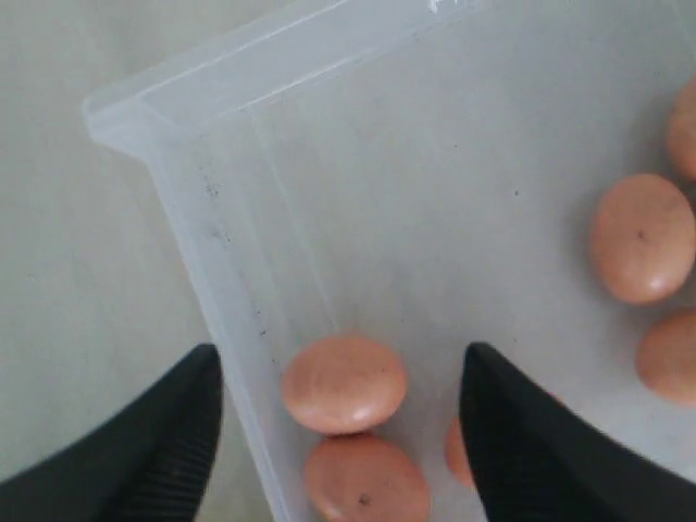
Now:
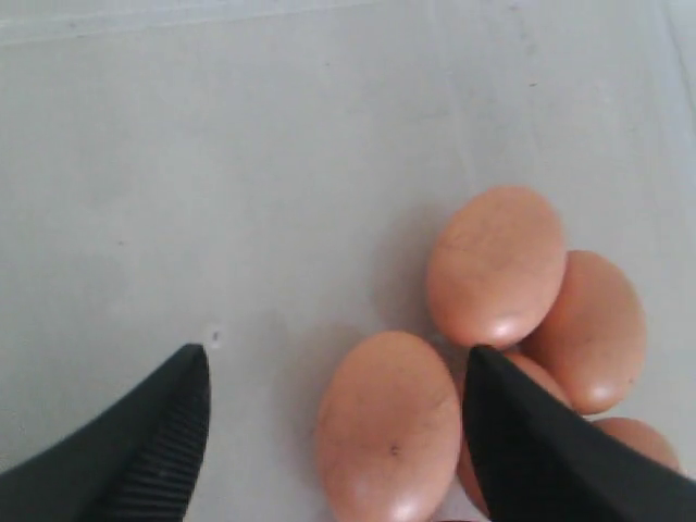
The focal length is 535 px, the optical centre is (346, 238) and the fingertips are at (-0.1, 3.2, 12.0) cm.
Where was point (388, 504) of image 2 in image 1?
[642, 271]
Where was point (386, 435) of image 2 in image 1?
[636, 229]
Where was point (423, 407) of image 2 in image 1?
[662, 211]
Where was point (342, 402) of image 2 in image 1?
[605, 217]
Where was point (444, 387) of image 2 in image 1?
[677, 199]
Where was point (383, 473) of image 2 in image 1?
[636, 250]
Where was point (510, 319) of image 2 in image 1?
out of view
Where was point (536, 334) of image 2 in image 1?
out of view
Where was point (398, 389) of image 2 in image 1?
[644, 204]
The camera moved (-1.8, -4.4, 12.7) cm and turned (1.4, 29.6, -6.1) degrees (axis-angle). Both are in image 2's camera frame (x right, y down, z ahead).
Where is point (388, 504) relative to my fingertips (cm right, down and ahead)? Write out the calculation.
In image 1: (642, 271)
Lens distortion: small
Without the rotation = (642, 271) rotated by (-1.4, -29.6, 6.1) degrees = (336, 293)
Shift in y = 293 − 504 = -211 px
Pixels from centre = 293 − 238 = 55 px
Depth = (focal length × move down − pixels from centre × move ahead) / shift = (535 × (-4.4) − 55 × 12.7) / (-211) = (-2354 − 698.5) / (-211) = -3052.5 / (-211) = 14.5 cm
Right of the camera = (x − centre x) × depth / focal length = (388 − 346) × 14.5 / 535 = 1.1 cm
Down from the camera = (y − centre y) × depth / focal length = (504 − 238) × 14.5 / 535 = 7.2 cm
Offset = (right, down, depth) − fingertips = (1.1, 7.2, 14.5) − (-0.1, 3.2, 12.0) = (1.2, 4.0, 2.5) cm
Between the fingers? no
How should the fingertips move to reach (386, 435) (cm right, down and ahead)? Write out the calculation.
In image 1: (636, 229)
Lens distortion: small
Without the rotation = (636, 229) rotated by (-1.4, -29.6, 6.1) degrees = (335, 256)
Shift in y = 256 − 435 = -179 px
Pixels from centre = 256 − 238 = 18 px
Depth = (focal length × move down − pixels from centre × move ahead) / shift = (535 × (-4.4) − 18 × 12.7) / (-179) = (-2354 − 228.6) / (-179) = -2582.6 / (-179) = 14.4 cm
Right of the camera = (x − centre x) × depth / focal length = (386 − 346) × 14.4 / 535 = 1.1 cm
Down from the camera = (y − centre y) × depth / focal length = (435 − 238) × 14.4 / 535 = 5.3 cm
Offset = (right, down, depth) − fingertips = (1.1, 5.3, 14.4) − (-0.1, 3.2, 12.0) = (1.2, 2.1, 2.4) cm
Between the fingers? no
